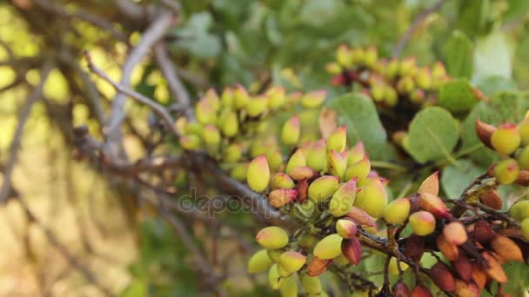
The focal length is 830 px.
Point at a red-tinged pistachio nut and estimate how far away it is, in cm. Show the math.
Position in the image: (372, 198)
Edge pixels: (372, 216), (373, 179)
Size in pixels = √((373 − 372)² + (216 − 179)²) = 37 px
Physical size ≈ 1.9 cm
Depth = focal length × physical size / size in pixels = 830 × 1.9 / 37 = 42.6 cm
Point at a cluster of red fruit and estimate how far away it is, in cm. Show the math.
Position in the image: (386, 76)
Edge pixels: (327, 63), (442, 85)
Size in pixels = √((442 − 327)² + (85 − 63)²) = 117 px
Physical size ≈ 8.2 cm
Depth = focal length × physical size / size in pixels = 830 × 8.2 / 117 = 58.2 cm
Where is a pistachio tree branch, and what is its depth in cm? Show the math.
Position in the image: (134, 96)
Edge pixels: (84, 56), (179, 135)
Size in pixels = √((179 − 84)² + (135 − 56)²) = 124 px
Physical size ≈ 7.8 cm
Depth = focal length × physical size / size in pixels = 830 × 7.8 / 124 = 52.2 cm
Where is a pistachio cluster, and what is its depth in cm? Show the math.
Position in the image: (249, 125)
Edge pixels: (179, 139), (317, 111)
Size in pixels = √((317 − 179)² + (139 − 111)²) = 141 px
Physical size ≈ 9.1 cm
Depth = focal length × physical size / size in pixels = 830 × 9.1 / 141 = 53.6 cm
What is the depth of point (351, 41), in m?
0.709
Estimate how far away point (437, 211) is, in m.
0.401
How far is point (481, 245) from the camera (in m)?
0.406
